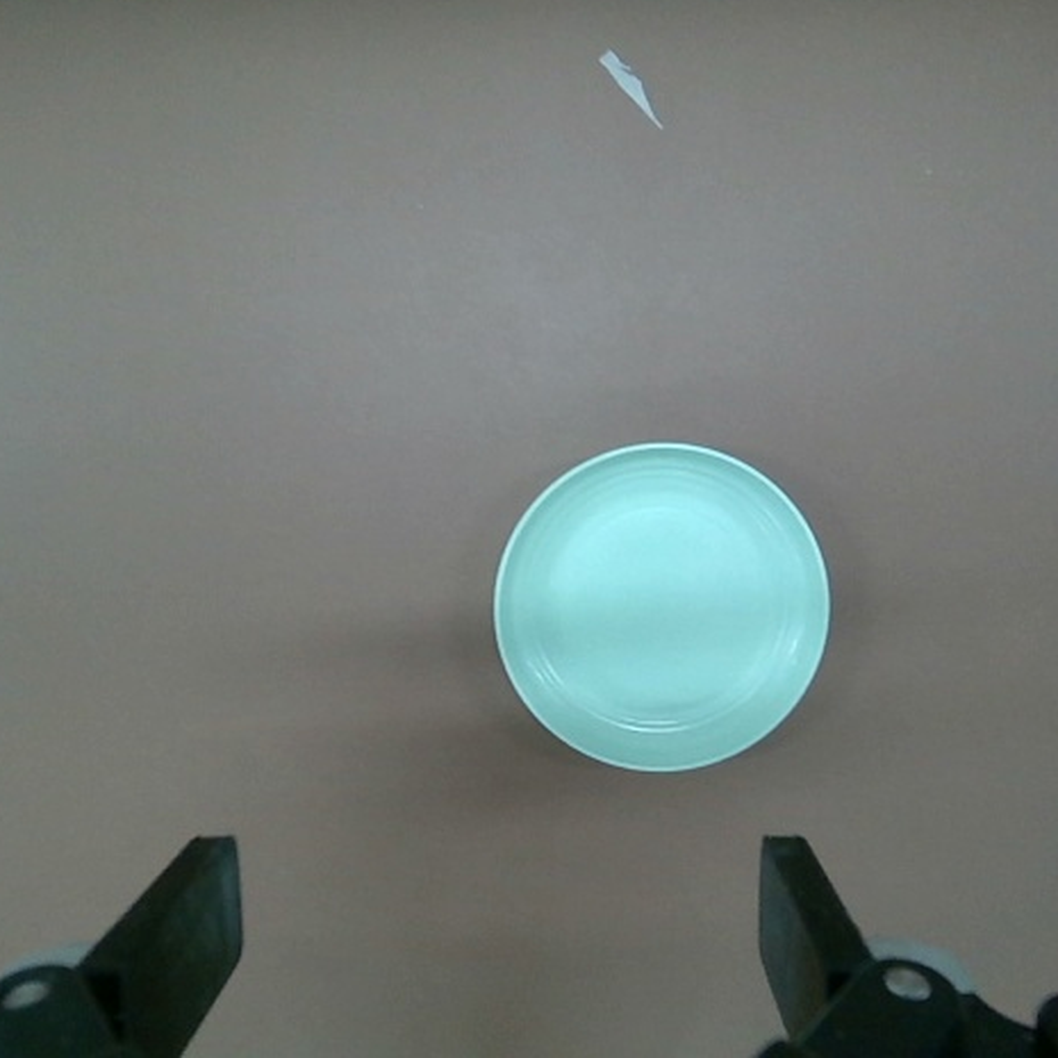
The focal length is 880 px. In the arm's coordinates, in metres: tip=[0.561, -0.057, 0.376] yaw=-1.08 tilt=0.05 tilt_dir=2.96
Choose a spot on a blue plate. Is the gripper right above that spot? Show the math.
Blue plate: at (665, 581)
Spot straight below the gripper: (560, 545)
Offset right in the image ≈ 0.063 m
Offset up in the image ≈ -0.024 m
Image right, in the arm's axes = (cos(yaw), sin(yaw)) = (cos(-1.08), sin(-1.08)) = (0.471, -0.882)
Image up, in the arm's axes = (-sin(yaw), cos(yaw)) = (0.882, 0.471)
Move = offset right · image right + offset up · image up = 0.063 · (0.471, -0.882) + (-0.024) · (0.882, 0.471) = (0.009, -0.067) m
Target = tip + move = (0.561, -0.057) + (0.009, -0.067) = (0.570, -0.124) m
Length of the move = √(0.009² + (-0.067)²) = 0.068 m
Lined up (within 0.02 m)? 0.068 ≥ 0.02, so no
